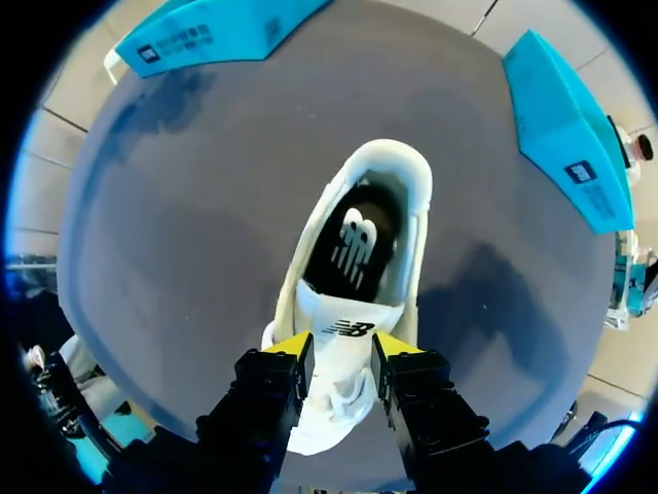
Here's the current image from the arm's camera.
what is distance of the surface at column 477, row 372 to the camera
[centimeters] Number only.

21.7

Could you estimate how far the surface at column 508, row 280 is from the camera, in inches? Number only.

8.7

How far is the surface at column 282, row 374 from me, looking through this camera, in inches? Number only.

3.0

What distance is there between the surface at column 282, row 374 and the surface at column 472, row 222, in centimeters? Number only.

24.0

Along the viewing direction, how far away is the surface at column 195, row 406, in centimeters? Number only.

19.5

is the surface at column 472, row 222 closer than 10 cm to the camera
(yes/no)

no

